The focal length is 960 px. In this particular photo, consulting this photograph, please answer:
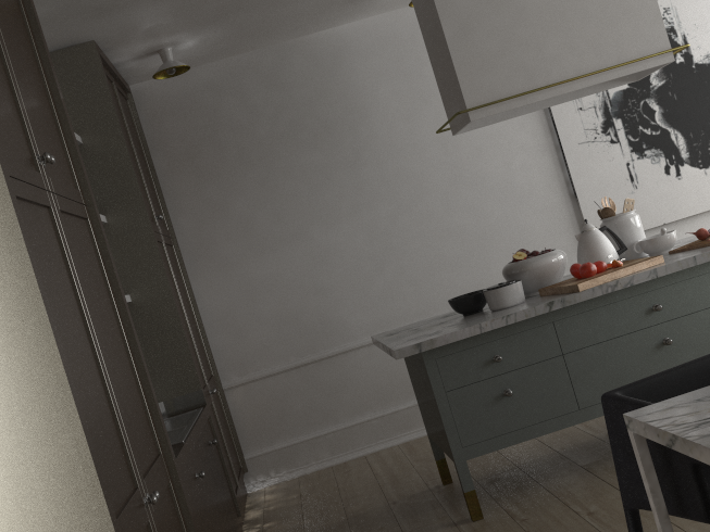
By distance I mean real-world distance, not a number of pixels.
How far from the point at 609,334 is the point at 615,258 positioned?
0.47m

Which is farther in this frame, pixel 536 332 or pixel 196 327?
pixel 196 327

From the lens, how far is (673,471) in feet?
7.08

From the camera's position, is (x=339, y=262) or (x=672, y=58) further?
(x=339, y=262)

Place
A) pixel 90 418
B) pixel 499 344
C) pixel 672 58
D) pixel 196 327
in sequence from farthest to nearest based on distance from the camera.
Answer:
pixel 196 327 > pixel 672 58 > pixel 499 344 > pixel 90 418

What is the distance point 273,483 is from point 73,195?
297cm

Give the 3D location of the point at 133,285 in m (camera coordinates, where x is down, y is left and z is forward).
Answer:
(0.09, 1.00, 4.35)

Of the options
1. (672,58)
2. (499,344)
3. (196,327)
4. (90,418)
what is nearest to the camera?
(90,418)

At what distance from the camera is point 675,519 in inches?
120

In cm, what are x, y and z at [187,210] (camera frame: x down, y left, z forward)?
(-31, 94, 541)

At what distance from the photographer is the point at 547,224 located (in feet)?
18.3

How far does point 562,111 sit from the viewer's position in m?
5.55

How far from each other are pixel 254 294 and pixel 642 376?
2.42 m

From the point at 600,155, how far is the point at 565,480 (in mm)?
2370

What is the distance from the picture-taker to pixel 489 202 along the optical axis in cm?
555

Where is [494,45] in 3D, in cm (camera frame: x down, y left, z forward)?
(-90, -57, 395)

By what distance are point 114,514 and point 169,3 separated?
8.95 ft

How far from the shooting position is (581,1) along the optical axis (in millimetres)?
3979

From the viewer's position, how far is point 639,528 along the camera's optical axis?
2448 mm

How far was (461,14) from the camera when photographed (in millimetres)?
3939

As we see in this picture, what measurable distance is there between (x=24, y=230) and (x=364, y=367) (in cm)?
361

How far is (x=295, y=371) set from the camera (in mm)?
5449
